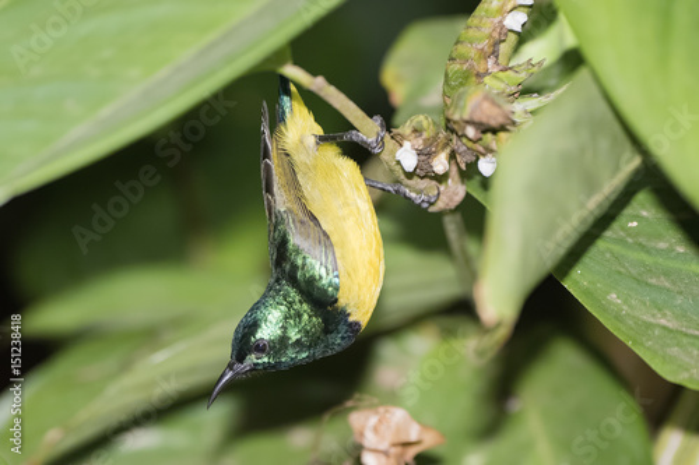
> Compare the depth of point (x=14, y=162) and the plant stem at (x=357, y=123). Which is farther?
the plant stem at (x=357, y=123)
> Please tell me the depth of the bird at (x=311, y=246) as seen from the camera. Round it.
31cm
